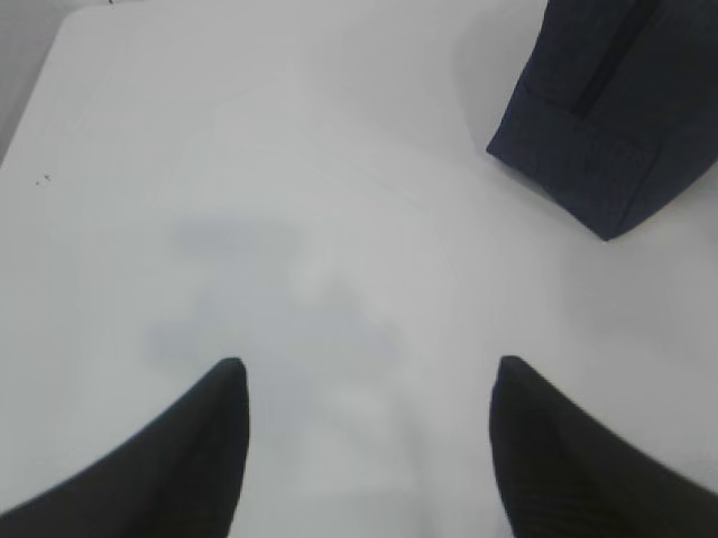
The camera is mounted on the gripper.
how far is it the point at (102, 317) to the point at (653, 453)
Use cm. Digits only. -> 38.1
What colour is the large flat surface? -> The surface is white.
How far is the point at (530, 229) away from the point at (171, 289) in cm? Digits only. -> 28.1
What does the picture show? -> A pale, smooth surface seen from a gripper camera, with two dark gripper fingers at the bottom and a dark fabric-like object at the top right.
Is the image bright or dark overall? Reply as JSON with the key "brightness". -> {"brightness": "bright"}
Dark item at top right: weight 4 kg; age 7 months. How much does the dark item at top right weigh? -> 4 kg
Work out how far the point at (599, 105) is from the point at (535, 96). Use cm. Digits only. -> 4.5
